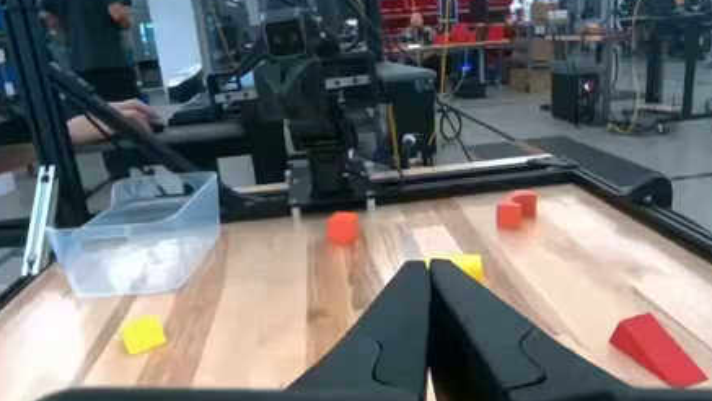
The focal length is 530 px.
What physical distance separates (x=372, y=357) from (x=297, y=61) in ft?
1.803

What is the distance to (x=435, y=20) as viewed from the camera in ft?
15.419

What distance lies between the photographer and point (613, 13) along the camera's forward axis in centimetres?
473.3

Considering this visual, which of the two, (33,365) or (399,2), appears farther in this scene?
(399,2)

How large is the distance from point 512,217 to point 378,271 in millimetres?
192

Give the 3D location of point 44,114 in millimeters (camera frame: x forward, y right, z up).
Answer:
(701, -406, 112)

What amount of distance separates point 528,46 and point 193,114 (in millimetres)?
4366

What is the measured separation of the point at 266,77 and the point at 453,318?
51.5 cm

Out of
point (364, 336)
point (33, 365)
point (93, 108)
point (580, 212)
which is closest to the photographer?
point (364, 336)

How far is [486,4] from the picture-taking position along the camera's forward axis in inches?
186.38

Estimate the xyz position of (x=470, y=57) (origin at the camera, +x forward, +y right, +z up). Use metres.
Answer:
(5.044, 1.105, 1.376)

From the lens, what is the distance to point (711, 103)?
4844mm

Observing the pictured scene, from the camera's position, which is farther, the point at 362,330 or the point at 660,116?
the point at 660,116

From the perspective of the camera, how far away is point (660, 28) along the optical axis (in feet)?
15.312

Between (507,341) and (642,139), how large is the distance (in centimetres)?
489.8

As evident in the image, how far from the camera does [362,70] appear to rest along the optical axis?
60.4cm

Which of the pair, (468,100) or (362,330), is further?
(468,100)

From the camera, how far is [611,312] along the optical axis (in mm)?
449

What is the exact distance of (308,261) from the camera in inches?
24.00

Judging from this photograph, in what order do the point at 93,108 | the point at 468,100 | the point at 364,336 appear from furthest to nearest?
the point at 468,100 > the point at 93,108 > the point at 364,336

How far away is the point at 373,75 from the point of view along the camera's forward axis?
1.951 ft

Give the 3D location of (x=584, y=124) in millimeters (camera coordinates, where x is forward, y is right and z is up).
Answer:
(4877, 2152, 714)

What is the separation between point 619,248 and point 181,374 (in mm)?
457
